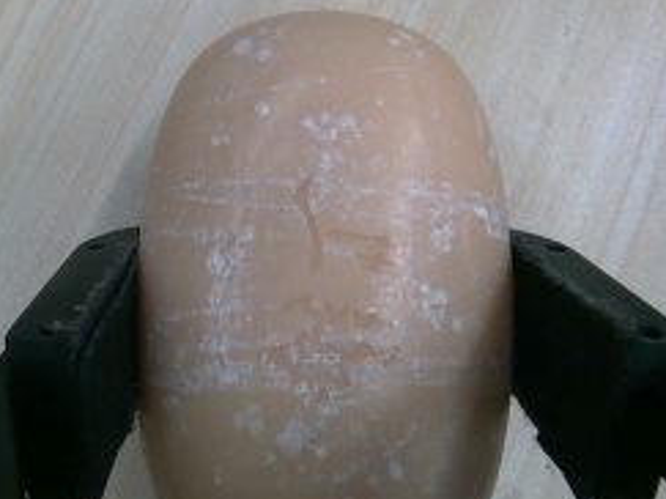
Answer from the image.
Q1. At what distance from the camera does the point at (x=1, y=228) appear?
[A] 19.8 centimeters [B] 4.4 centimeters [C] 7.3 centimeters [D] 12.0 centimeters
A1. [D]

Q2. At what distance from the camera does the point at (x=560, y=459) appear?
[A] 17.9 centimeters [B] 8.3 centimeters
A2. [B]

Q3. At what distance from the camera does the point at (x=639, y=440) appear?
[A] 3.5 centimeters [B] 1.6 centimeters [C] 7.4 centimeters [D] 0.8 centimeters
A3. [C]

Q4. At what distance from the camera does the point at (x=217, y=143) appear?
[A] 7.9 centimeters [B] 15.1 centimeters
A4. [A]

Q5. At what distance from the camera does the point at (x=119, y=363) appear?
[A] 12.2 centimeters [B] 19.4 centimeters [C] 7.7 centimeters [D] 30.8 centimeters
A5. [C]

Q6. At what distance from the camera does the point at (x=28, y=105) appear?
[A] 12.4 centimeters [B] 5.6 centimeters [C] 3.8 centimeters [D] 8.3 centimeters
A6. [A]

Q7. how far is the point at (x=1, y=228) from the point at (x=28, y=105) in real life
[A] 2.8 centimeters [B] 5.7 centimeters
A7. [A]

